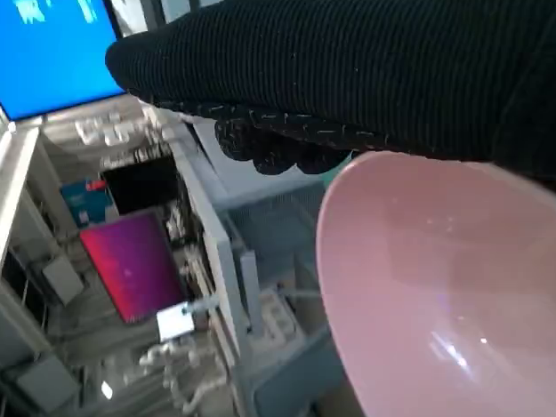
Depth check: is point 553,249 in front of point 484,254 from the camera's point of view?
[A] Yes [B] No
[A]

The bowl at 444,288 is how far from point 355,283?
[A] 15 cm [B] 7 cm [C] 5 cm [D] 10 cm
[C]

From the viewpoint of this shot, is the bowl at 444,288 under 24 cm away?
[A] Yes [B] No
[A]

If I'm looking through this camera, how far away is point 520,245?
[A] 8 cm [B] 15 cm
[B]

Need depth of point 422,256 from the camera.
[A] 12 cm [B] 19 cm
[B]

